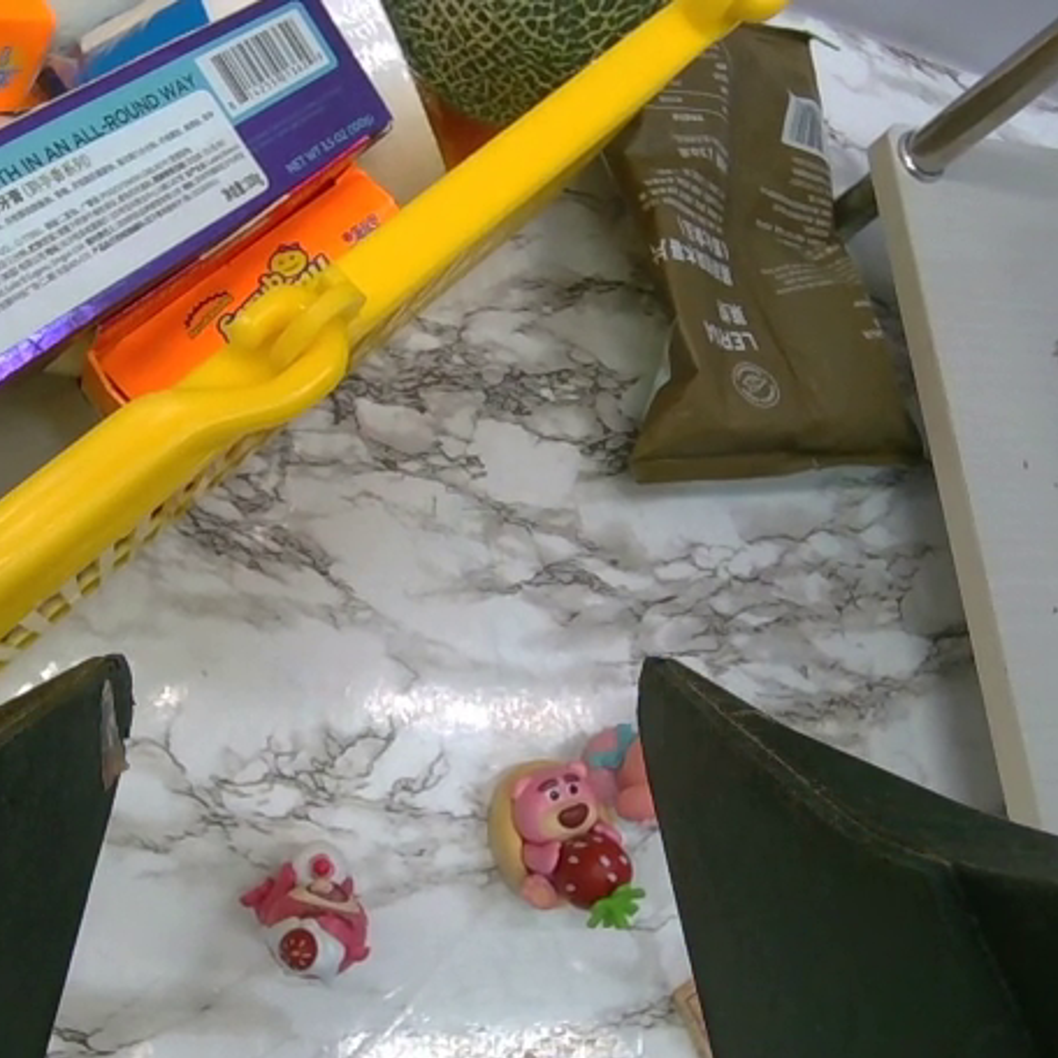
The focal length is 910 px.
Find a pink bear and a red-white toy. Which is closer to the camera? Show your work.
Pink bear: pixel (555, 801), depth: about 37.6 cm
Red-white toy: pixel (307, 906), depth: about 32.7 cm
Depths: 32.7 < 37.6
Closer: red-white toy
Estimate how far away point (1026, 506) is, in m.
0.450
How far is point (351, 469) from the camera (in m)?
0.419
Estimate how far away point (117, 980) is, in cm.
34.5
